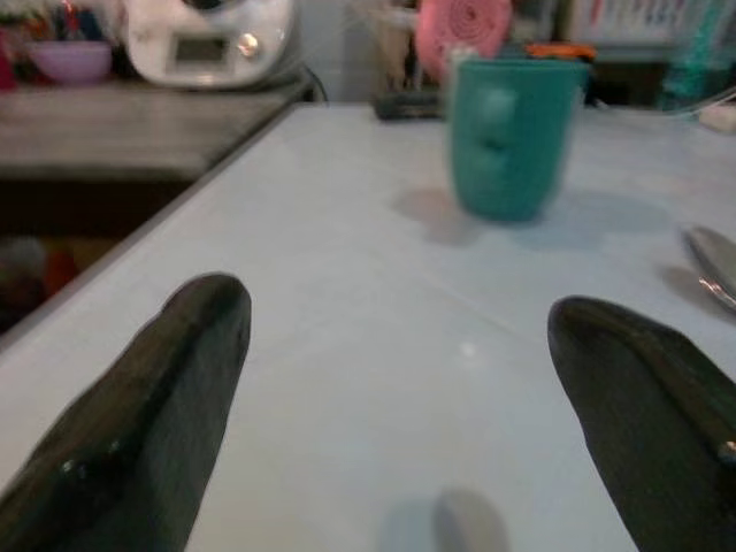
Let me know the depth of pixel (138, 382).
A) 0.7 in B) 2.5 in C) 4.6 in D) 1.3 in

B) 2.5 in

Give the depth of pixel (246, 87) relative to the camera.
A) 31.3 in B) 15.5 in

A) 31.3 in

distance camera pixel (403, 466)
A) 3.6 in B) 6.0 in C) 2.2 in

B) 6.0 in

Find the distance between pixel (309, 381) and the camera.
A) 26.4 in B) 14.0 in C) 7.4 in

C) 7.4 in

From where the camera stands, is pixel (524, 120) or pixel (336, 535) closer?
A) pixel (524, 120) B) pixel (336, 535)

B) pixel (336, 535)

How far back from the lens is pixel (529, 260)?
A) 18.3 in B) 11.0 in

B) 11.0 in

